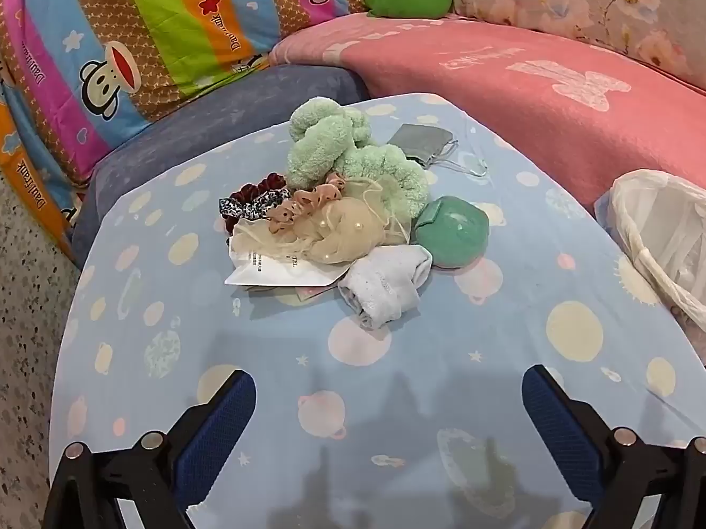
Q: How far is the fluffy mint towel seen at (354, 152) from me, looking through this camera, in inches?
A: 11 in
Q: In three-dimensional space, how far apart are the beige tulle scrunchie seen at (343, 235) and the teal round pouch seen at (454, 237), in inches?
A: 4 in
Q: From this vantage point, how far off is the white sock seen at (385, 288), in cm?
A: 23 cm
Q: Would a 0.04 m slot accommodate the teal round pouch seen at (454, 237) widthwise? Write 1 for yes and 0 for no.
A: 0
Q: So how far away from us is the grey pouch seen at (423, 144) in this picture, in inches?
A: 15 in
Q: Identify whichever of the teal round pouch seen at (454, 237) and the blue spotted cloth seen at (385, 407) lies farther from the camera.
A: the teal round pouch
